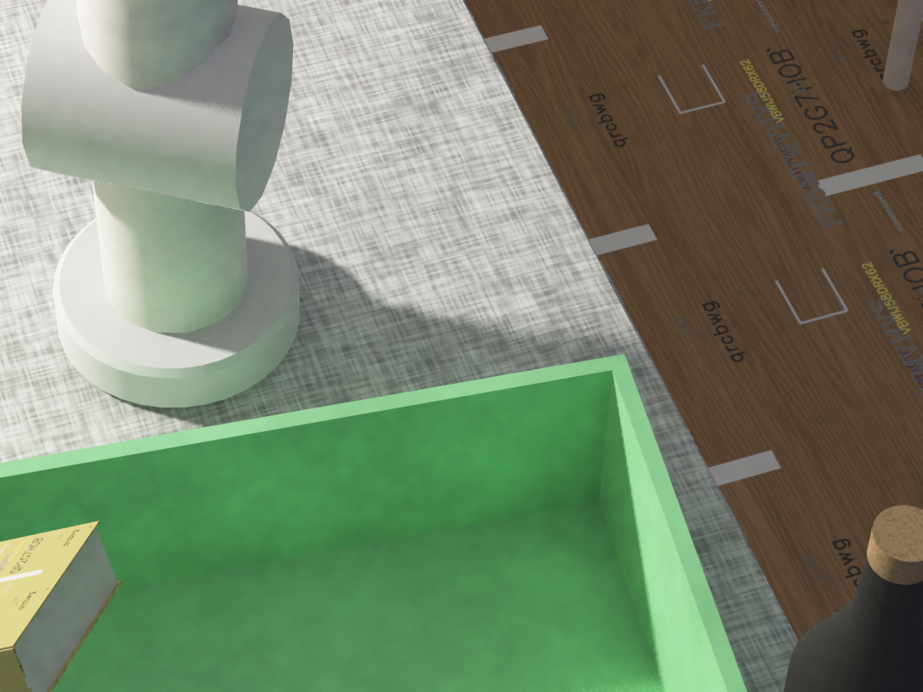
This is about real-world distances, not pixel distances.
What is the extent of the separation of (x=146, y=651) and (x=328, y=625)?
0.099 m

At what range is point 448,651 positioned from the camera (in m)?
1.505

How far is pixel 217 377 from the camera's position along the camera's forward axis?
1594 mm

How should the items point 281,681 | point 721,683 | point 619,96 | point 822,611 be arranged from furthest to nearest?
point 619,96, point 822,611, point 281,681, point 721,683

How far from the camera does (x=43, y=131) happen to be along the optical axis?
1.477 meters

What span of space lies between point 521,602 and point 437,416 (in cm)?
12.4

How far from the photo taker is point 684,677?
1.440m

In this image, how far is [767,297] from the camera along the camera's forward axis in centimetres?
283.1

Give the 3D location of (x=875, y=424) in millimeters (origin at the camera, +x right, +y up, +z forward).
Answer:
(406, -77, 2730)

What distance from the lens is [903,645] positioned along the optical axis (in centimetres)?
123.4

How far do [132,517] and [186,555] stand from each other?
5.0 cm

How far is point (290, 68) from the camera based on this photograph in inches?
60.68

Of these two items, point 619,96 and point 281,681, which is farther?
point 619,96

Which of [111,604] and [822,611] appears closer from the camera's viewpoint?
[111,604]

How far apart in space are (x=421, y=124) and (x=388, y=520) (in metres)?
0.327

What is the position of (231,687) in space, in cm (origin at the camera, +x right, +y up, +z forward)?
(-12.3, -18.2, 148.7)

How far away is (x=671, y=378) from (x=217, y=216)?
1269 millimetres

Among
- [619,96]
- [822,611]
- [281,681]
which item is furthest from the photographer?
[619,96]

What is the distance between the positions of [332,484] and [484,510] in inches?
3.90

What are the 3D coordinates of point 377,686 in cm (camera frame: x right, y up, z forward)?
(-4.5, -18.2, 149.0)

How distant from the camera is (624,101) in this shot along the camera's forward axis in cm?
300.7

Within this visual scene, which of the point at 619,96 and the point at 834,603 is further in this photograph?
the point at 619,96

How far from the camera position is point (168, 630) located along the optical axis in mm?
1509
